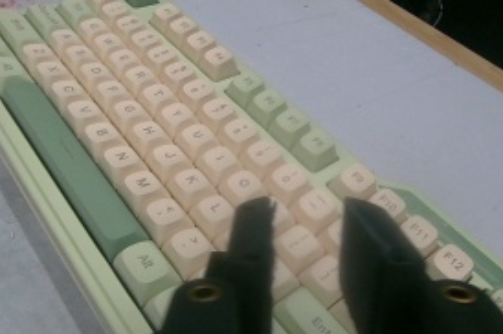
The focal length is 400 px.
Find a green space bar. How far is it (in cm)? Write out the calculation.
Location: (114, 228)
Edge pixels: (53, 176), (87, 153)
Size in the image = √((87 - 53)² + (176 - 153)²) = 41 px
True size ≈ 1.7 cm
Distance from the camera = focal length · true size / size in the image = 400 · 1.7 / 41 = 16.6 cm
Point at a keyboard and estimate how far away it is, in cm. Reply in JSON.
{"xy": [147, 133], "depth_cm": 19.2}
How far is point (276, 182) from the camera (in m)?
0.184
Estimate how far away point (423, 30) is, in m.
0.458
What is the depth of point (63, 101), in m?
0.197
